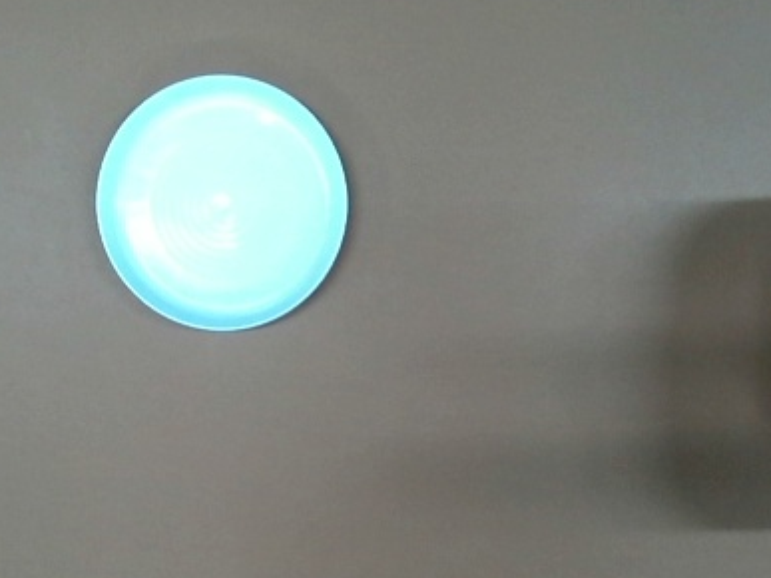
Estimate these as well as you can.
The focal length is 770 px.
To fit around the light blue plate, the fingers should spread 18.4 cm.
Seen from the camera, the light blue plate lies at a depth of 58.0 cm.
